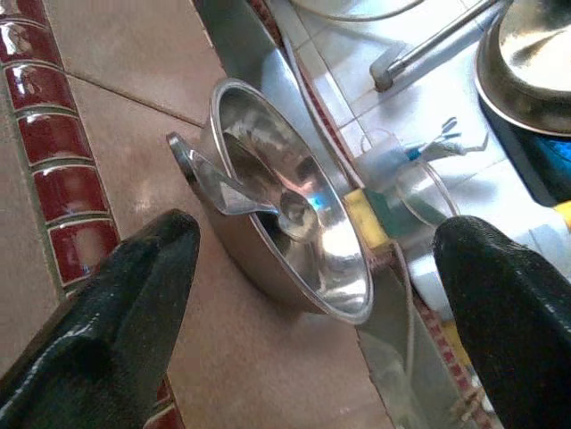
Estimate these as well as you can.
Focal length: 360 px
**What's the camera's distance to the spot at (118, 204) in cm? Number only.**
12.2

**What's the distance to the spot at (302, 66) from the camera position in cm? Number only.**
67.4

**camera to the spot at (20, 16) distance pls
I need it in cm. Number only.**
13.3

